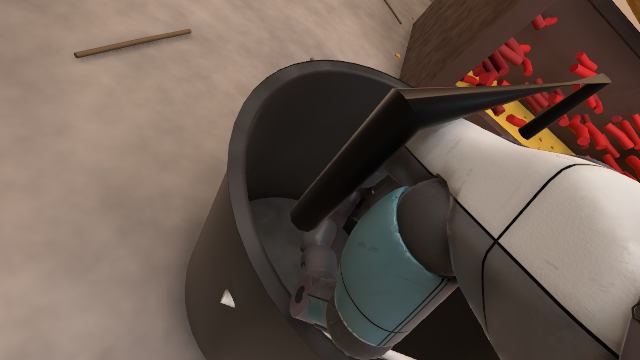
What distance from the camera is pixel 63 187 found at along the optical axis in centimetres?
41.8

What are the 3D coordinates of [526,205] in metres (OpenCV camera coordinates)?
(0.047, 0.006, 0.072)

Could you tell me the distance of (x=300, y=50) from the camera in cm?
87.3

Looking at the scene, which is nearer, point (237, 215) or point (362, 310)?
point (362, 310)

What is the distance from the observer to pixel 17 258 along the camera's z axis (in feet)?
1.184

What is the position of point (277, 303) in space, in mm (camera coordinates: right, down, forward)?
(-24, 71, 183)

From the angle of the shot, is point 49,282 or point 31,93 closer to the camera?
point 49,282

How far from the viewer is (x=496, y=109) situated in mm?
907

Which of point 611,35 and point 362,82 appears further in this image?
point 611,35

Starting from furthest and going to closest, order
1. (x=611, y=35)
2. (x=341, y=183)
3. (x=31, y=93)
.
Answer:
(x=611, y=35) > (x=31, y=93) > (x=341, y=183)

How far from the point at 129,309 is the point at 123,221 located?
0.381 ft

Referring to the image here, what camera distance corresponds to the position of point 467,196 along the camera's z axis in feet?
0.278

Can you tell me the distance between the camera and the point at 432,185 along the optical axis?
3.83 inches

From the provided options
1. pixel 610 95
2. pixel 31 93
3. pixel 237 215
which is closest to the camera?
pixel 237 215

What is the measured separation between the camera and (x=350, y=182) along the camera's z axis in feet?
0.402

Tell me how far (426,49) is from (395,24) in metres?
0.391

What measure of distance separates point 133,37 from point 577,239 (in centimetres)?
71.7

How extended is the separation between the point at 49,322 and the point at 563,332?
1.528 feet

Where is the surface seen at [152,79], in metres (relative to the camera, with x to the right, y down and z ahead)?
(-0.299, -0.179, 0.572)

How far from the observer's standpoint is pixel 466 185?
8.7cm

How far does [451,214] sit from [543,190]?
0.022 metres

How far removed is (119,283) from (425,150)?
432 mm

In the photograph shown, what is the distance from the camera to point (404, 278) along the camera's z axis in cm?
9.7
